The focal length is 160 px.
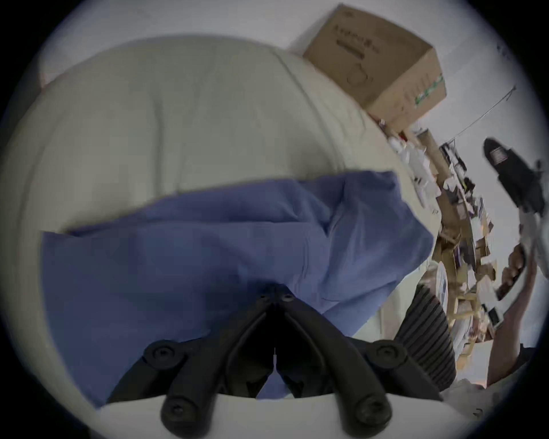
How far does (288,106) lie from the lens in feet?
0.77

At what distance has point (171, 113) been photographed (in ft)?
0.45

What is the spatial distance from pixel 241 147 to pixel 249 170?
0.03 m

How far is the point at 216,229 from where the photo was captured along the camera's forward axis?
11.3cm

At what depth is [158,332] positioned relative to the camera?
76mm

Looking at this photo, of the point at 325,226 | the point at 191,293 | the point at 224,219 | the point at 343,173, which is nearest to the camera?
the point at 191,293

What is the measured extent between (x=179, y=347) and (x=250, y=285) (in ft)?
0.24

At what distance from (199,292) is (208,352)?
60 millimetres

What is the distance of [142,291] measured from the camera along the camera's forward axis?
0.08 m

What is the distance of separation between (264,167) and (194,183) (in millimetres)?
71

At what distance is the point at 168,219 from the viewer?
0.11 meters

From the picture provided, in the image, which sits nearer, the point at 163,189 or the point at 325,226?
the point at 163,189

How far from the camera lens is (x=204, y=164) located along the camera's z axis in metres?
0.13

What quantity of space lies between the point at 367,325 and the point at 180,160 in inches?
11.58

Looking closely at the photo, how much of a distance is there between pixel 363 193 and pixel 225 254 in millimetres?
170

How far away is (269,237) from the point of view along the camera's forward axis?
0.13 metres

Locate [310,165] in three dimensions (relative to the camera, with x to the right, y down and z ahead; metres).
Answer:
(0.045, -0.068, 0.192)

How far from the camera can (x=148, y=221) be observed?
98mm

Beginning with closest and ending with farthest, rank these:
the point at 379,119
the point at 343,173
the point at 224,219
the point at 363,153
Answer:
the point at 224,219, the point at 343,173, the point at 363,153, the point at 379,119

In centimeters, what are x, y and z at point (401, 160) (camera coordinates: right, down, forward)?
(48.4, -23.0, 47.4)

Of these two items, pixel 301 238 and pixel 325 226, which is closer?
pixel 301 238

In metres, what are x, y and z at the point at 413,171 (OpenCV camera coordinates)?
(0.580, -0.205, 0.501)

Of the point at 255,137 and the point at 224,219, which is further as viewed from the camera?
the point at 255,137
